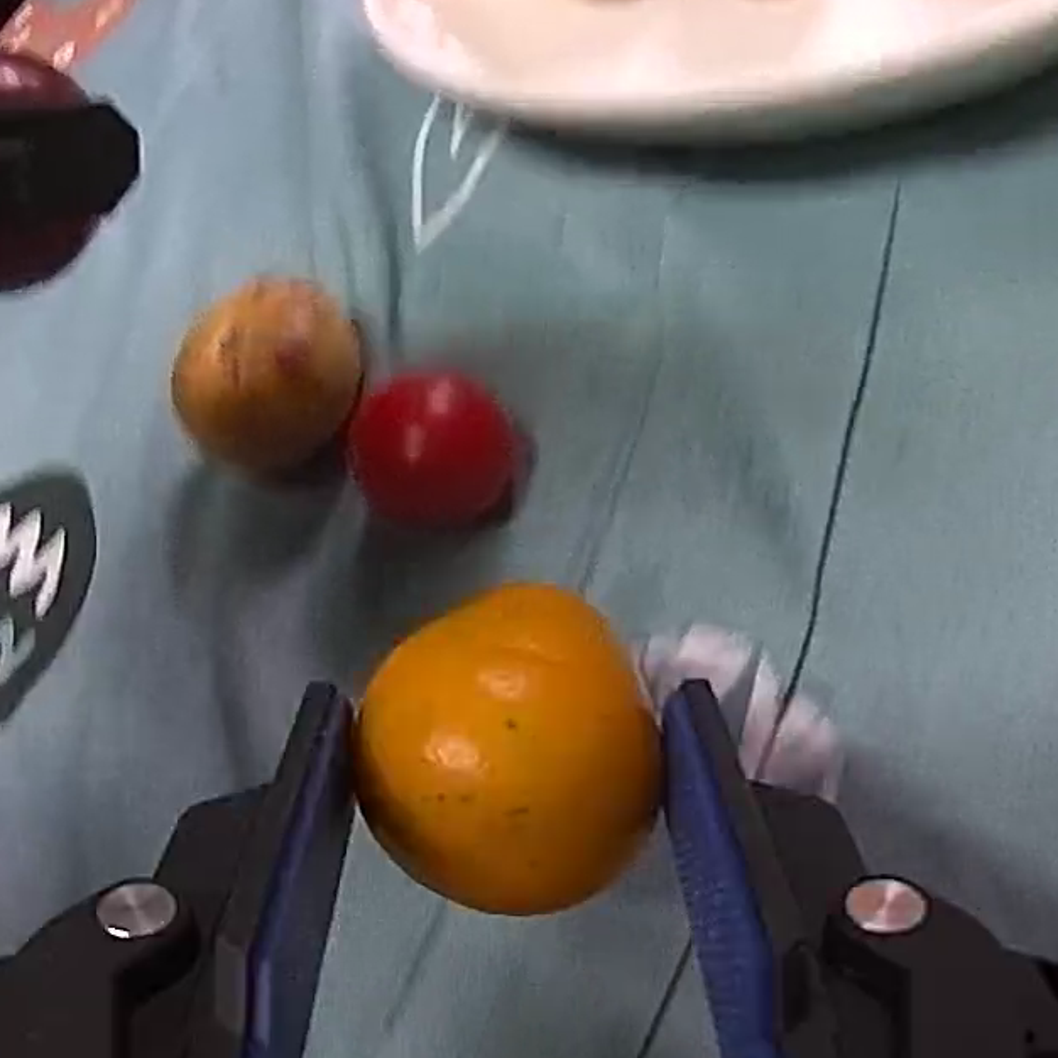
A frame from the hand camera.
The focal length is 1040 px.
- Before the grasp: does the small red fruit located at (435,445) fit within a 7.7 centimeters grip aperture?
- Yep.
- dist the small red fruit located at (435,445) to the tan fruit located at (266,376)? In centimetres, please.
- Around 4.6 centimeters.
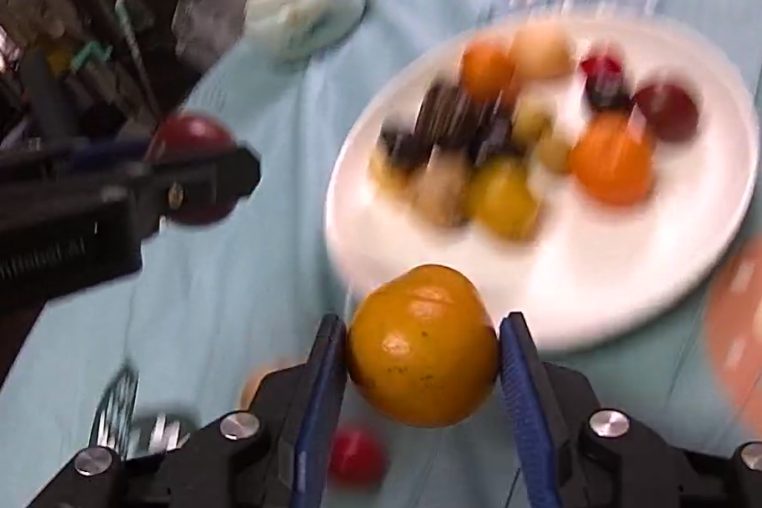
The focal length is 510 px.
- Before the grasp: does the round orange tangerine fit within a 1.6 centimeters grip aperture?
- Nope.
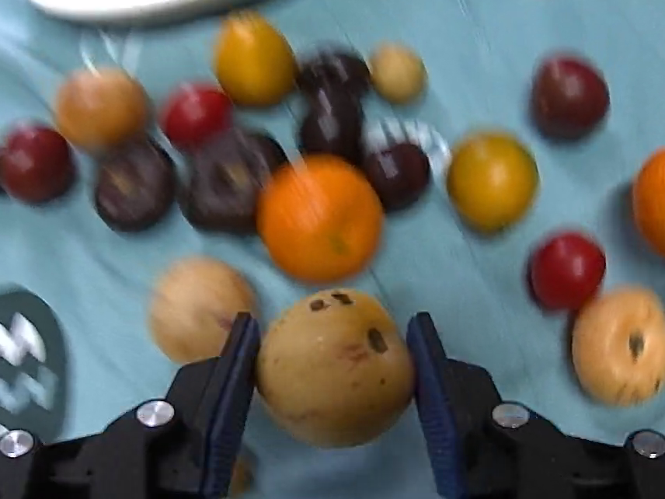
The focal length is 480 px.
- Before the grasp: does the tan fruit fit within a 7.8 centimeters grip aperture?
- Yep.
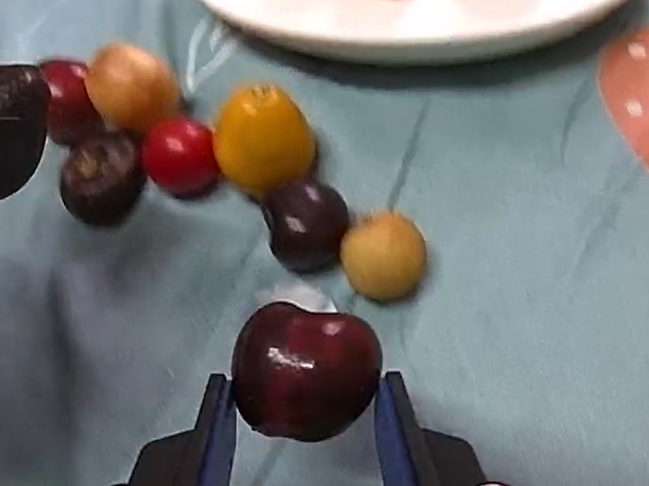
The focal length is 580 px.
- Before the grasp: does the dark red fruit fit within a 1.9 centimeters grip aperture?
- Nope.
